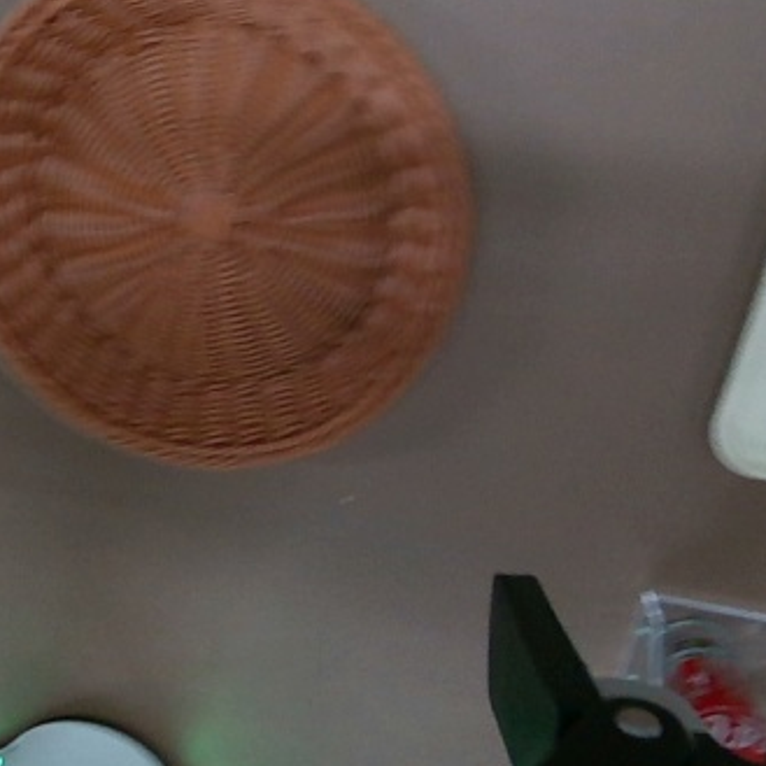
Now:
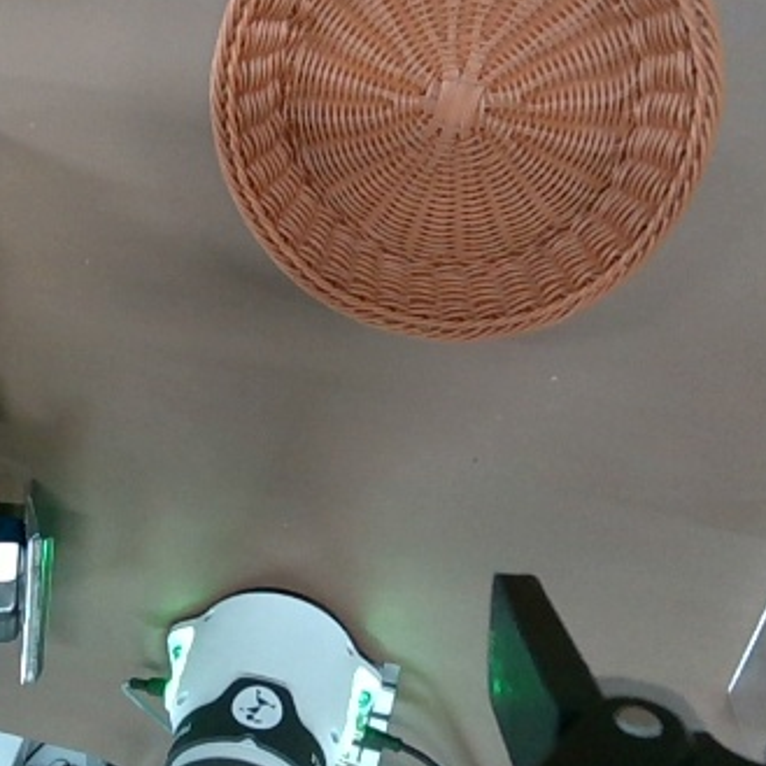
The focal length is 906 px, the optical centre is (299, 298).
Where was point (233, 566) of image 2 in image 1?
[41, 693]
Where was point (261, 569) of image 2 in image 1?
[71, 695]
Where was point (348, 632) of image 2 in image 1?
[163, 762]
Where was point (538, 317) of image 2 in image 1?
[301, 443]
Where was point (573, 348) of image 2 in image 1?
[363, 467]
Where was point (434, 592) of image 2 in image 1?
[248, 721]
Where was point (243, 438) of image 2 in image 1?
[35, 560]
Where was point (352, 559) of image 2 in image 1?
[161, 686]
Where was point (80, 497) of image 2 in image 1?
out of view
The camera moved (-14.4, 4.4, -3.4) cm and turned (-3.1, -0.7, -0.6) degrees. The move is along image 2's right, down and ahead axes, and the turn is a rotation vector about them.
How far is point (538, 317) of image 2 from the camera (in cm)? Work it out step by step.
Same point in image 1: (301, 443)
Lens distortion: small
Corrected for the turn = (301, 443) rotated by (3.1, 0.7, 0.6) degrees = (311, 393)
Shift in x = 311 - 538 = -227 px
Pixels from centre = 311 - 299 = 12 px
Depth = (focal length * move right - pixels from centre * move ahead) / shift = (906 * (-14.4) - 12 * (-3.4)) / (-227) = (-13046.4 - (-40.8)) / (-227) = -13005.6 / (-227) = 57.3 cm
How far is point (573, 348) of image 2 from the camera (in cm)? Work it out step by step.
Same point in image 1: (363, 467)
Lens distortion: small
Corrected for the turn = (363, 467) rotated by (3.1, 0.7, 0.6) degrees = (372, 418)
Shift in x = 372 - 573 = -201 px
Pixels from centre = 372 - 299 = 73 px
Depth = (focal length * move right - pixels from centre * move ahead) / shift = (906 * (-14.4) - 73 * (-3.4)) / (-201) = (-13046.4 - (-248.2)) / (-201) = -12798.2 / (-201) = 63.7 cm
